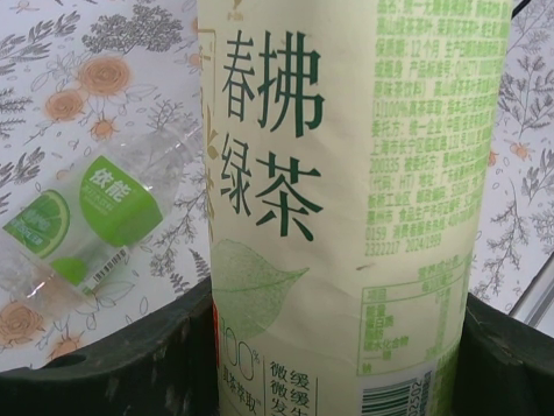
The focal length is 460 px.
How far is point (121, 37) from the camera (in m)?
0.404
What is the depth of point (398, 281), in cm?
7.4
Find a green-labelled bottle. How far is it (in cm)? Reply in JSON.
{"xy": [71, 234], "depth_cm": 27.3}
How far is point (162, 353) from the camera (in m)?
0.079
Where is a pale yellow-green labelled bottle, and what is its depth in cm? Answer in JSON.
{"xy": [345, 170], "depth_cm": 6.7}
